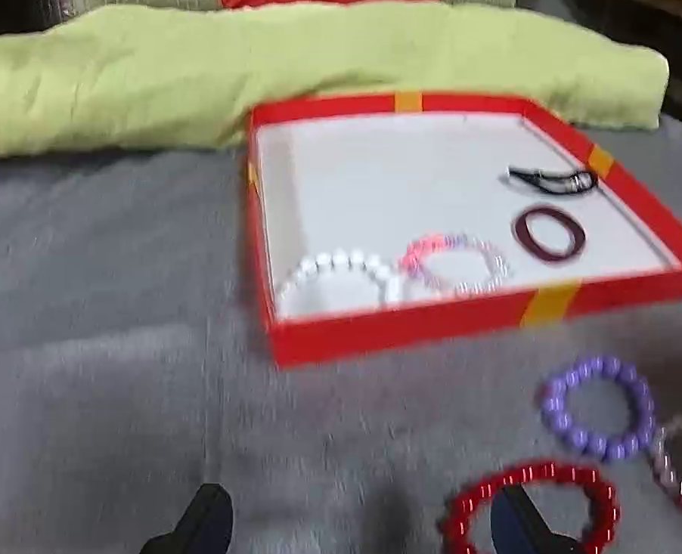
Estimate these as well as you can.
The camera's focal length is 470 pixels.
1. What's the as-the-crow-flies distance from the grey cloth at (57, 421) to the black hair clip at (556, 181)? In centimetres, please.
35.8 cm
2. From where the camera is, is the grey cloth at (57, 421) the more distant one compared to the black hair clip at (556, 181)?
No
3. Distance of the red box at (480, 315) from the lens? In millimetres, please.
210 mm
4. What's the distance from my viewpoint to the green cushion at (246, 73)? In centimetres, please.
36.2 cm
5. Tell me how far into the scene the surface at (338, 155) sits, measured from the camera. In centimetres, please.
36.1 cm
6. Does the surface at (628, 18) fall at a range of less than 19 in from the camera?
No
